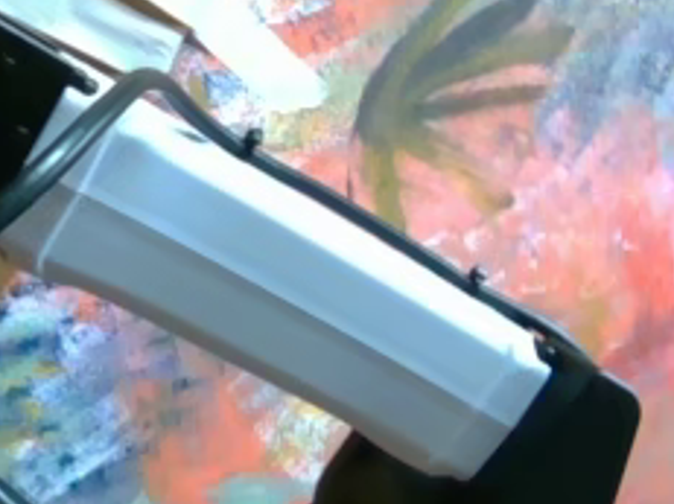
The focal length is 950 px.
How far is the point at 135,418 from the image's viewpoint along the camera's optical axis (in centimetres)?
95.7

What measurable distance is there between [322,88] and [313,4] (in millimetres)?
79

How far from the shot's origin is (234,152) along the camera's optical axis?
0.949 feet

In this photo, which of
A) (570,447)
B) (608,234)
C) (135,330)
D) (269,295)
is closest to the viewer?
(269,295)

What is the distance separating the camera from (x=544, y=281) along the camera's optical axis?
1.161 meters

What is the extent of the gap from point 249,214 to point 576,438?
0.131 metres

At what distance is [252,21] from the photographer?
0.864 meters

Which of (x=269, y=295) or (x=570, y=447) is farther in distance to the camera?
(x=570, y=447)

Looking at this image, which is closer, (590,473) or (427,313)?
(427,313)

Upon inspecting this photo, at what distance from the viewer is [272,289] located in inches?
11.12

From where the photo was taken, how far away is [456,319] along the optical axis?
30.7cm

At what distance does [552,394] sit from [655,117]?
2.899 feet

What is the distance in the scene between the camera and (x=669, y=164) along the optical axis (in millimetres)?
1178

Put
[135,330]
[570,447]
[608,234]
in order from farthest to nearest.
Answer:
[608,234] → [135,330] → [570,447]

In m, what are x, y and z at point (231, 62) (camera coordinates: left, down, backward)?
(0.097, -0.169, -0.868)

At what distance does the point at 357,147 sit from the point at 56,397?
38.6 cm

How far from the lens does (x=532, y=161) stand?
1.082m

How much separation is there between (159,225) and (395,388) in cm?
9.3

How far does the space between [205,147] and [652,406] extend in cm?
117.4

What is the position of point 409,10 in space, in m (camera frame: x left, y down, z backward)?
(-0.061, -0.223, -0.939)

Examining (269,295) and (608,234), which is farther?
(608,234)

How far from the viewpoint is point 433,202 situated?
104.1cm

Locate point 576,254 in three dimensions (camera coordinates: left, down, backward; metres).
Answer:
(-0.263, 0.007, -1.166)
